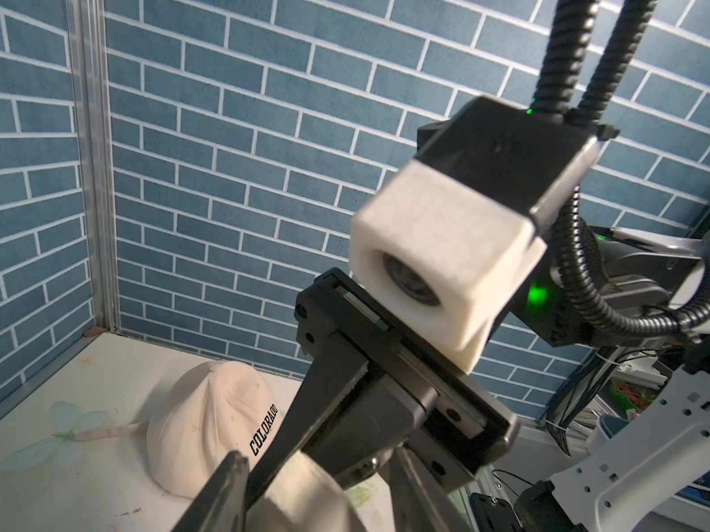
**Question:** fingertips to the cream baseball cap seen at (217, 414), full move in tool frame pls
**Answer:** Left 0.136 m / down 0.240 m / forward 0.224 m

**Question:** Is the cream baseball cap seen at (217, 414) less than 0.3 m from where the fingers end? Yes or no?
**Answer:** No

